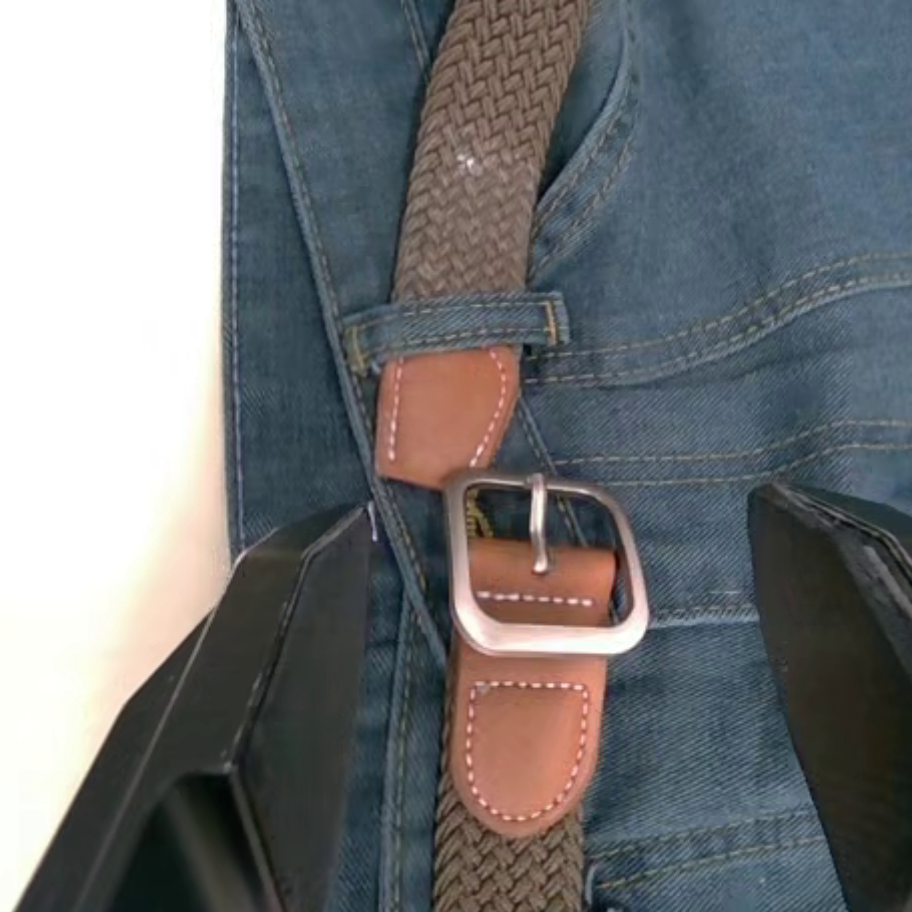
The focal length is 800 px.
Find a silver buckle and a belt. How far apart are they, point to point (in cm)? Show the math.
Silver buckle: at (494, 636), depth: about 13.5 cm
Belt: at (538, 636), depth: about 13.6 cm
Gap across the image: about 0.8 cm
Depth gap = 13.6 - 13.5 = 0.1 cm
Total distance = sqrt(gap across the image^2 + depth gap^2) = sqrt(0.8^2 + 0.1^2) = 0.8 cm
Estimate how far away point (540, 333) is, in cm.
16.8
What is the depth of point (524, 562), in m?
0.14
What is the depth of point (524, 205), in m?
0.17
